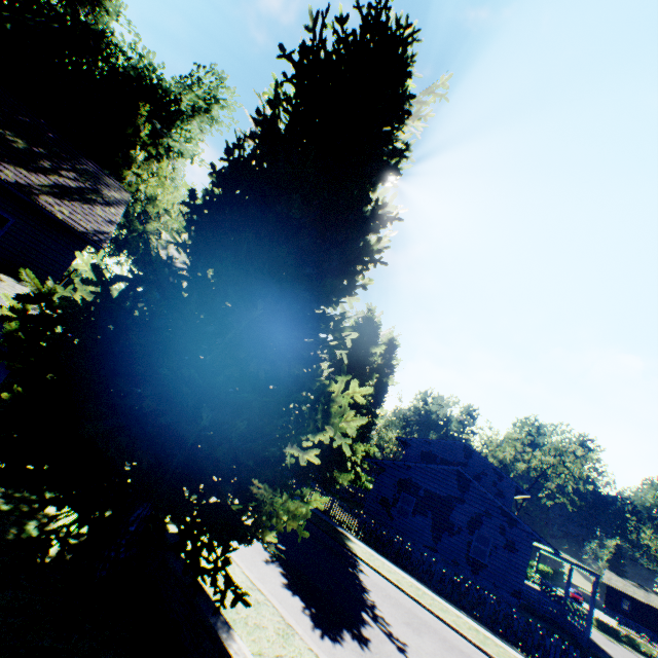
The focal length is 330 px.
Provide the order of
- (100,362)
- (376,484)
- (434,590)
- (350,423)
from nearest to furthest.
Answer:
(100,362) → (350,423) → (434,590) → (376,484)

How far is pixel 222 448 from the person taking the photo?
4812 mm

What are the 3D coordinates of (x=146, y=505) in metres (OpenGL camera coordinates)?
(-3.57, -3.45, -6.43)

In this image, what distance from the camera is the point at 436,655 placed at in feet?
31.9

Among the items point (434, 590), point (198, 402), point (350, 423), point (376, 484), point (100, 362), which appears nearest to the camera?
point (100, 362)

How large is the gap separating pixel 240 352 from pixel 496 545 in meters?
23.0

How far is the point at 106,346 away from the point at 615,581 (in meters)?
83.7

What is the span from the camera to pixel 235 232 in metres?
6.35

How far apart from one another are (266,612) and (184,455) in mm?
5017

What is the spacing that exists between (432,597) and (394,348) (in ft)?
137

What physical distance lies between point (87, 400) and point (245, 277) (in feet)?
11.7

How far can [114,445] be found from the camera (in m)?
4.32

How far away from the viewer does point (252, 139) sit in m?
8.80

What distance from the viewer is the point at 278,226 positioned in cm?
671

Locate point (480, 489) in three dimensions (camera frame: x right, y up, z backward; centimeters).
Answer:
(1024, -1087, -2222)

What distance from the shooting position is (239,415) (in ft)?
21.1

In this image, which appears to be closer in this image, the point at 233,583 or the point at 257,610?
the point at 233,583

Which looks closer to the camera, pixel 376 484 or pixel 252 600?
pixel 252 600

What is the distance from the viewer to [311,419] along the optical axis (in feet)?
21.1

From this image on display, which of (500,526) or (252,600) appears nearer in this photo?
(252,600)

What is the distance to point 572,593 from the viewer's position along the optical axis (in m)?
47.7

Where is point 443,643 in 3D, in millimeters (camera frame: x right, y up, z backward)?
(3792, -10390, -10883)

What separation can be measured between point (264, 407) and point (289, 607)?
5.95 metres
